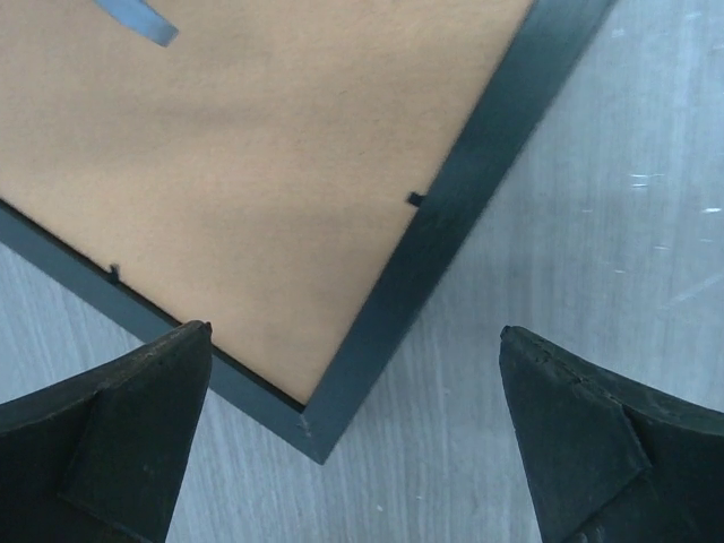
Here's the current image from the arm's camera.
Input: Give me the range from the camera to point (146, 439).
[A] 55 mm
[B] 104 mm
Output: B
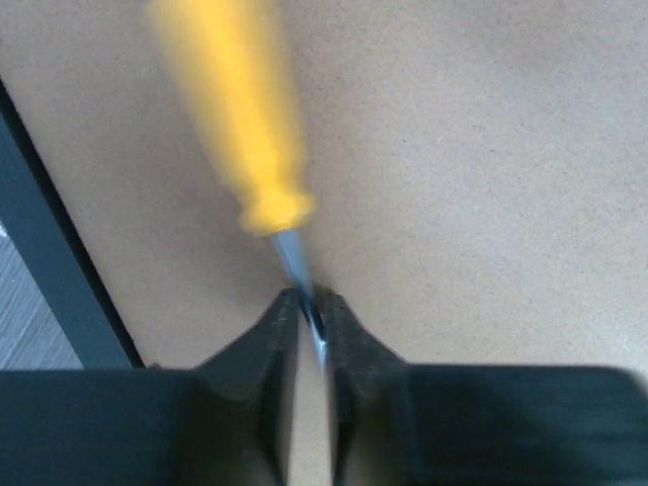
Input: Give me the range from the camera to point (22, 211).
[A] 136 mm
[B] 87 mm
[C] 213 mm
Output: A
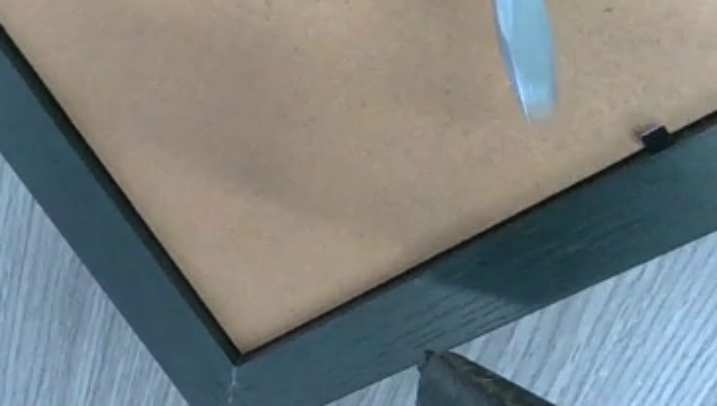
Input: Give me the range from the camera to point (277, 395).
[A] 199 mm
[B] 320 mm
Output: A
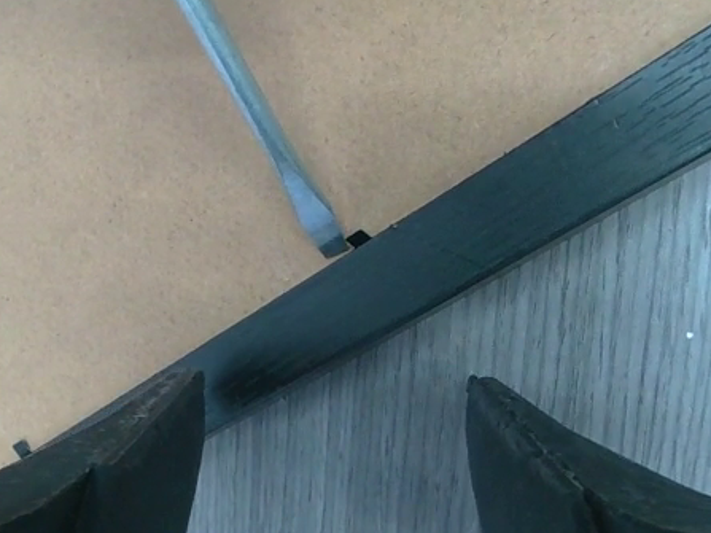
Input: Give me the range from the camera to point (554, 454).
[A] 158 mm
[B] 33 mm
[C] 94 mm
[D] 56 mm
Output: C
